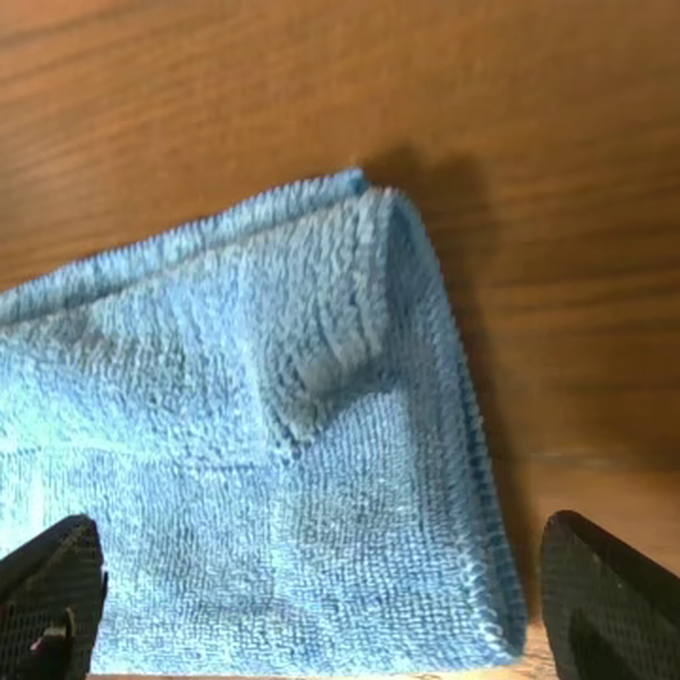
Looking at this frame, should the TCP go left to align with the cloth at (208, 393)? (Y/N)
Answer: Y
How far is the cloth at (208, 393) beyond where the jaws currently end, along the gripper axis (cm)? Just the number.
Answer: 6.0
